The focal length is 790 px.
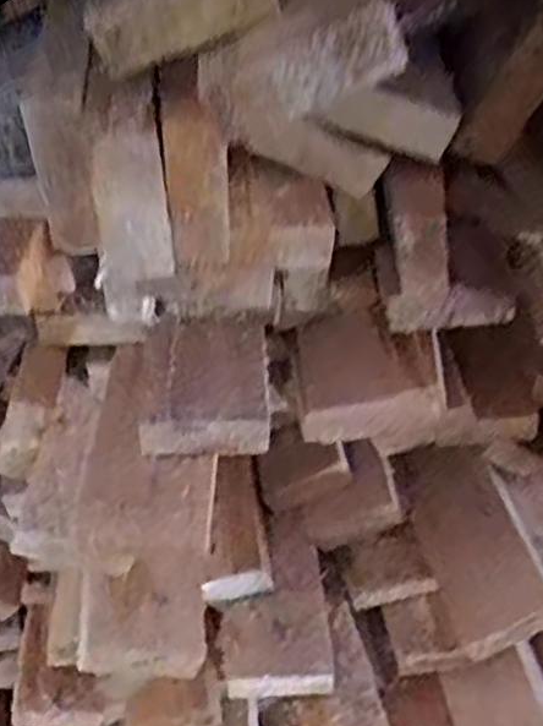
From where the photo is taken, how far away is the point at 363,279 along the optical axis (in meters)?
0.36

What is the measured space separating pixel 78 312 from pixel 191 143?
5.68 inches

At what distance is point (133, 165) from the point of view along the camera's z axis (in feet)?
0.72

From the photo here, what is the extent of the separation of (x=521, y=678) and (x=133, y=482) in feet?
0.84

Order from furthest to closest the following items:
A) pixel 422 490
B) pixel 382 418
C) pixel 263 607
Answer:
pixel 422 490 → pixel 263 607 → pixel 382 418

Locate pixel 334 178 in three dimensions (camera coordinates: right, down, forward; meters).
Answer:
(0.024, -0.070, 0.297)

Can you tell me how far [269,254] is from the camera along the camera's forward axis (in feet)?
0.93

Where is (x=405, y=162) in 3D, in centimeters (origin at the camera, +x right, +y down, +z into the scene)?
(4.9, -7.4, 29.0)

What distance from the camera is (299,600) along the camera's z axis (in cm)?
41.7

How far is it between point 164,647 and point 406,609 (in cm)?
17.0

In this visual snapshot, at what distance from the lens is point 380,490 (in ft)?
1.42

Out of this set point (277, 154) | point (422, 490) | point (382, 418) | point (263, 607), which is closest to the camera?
point (277, 154)

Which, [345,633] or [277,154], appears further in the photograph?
[345,633]

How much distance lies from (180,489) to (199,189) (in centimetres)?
12.5

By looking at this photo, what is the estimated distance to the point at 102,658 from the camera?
0.34 m

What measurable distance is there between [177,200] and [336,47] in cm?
7.2

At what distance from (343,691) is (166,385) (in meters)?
0.20

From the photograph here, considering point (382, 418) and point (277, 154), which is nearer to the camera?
point (277, 154)

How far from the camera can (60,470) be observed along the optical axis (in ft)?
1.17

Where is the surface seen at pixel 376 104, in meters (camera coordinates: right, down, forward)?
(0.037, -0.092, 0.281)

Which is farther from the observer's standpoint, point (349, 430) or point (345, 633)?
point (345, 633)

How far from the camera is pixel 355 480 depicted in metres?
0.44

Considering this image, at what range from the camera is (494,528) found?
0.43m
